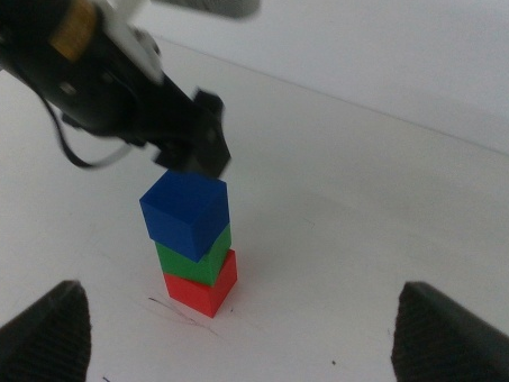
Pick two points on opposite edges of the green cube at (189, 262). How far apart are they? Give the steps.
True size ≈ 6.2 cm
Edges: (161, 270), (226, 253)
Size in pixels = sqrt((226 - 161)^2 + (270 - 253)^2) = 67 px
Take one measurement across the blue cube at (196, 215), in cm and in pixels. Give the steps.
True size ≈ 6.7 cm
Edges: (149, 191), (223, 229)
Size in pixels = sqrt((223 - 149)^2 + (229 - 191)^2) = 83 px
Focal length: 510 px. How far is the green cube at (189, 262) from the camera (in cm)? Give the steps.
Distance = focal length * true size / size in pixels = 510 * 6.2 / 67 = 47.2 cm
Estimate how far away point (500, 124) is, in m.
0.58
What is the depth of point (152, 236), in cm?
41.7
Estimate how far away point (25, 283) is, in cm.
52.6
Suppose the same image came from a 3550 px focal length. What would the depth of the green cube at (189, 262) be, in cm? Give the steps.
Distance = focal length * true size / size in pixels = 3550 * 6.2 / 67 = 328.5 cm
